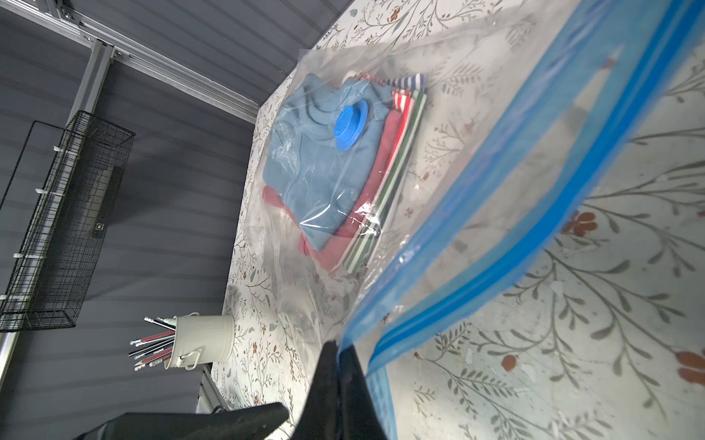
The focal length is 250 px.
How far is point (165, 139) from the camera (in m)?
0.65
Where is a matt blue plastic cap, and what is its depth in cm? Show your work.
Position in the image: (351, 121)
Edge pixels: (337, 118), (362, 130)
Size in pixels = √((362 - 337)² + (130 - 118)²) = 28 px
Real size ≈ 3.0 cm
Depth = focal length · real size / size in pixels = 250 · 3.0 / 28 = 26.8 cm
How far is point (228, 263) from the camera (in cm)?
72.1
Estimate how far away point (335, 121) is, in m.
0.29
